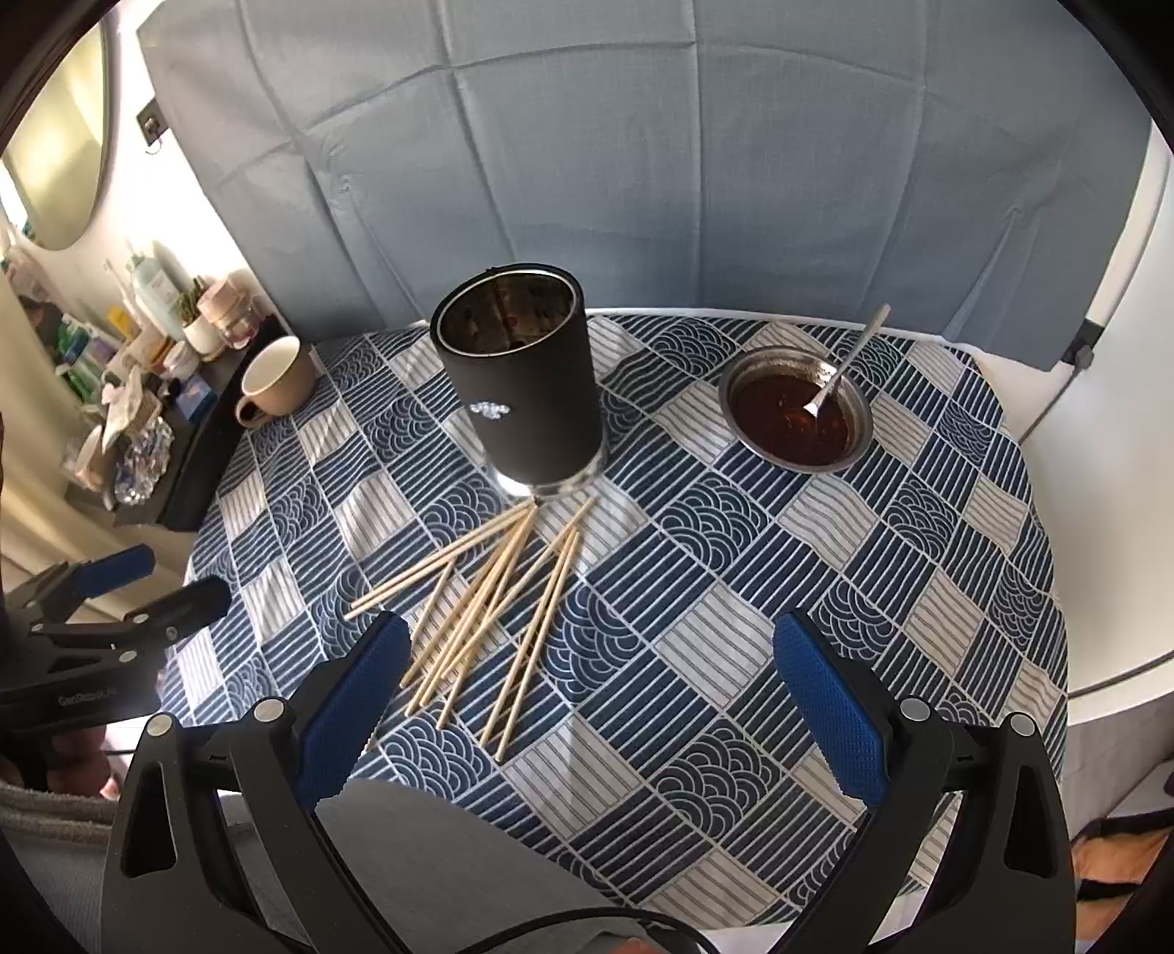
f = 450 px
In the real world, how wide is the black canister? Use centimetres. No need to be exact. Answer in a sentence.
To fit around the black canister, the fingers should spread 10 centimetres.
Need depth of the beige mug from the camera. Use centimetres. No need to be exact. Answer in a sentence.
By my estimate, the beige mug is 44 centimetres from the camera.
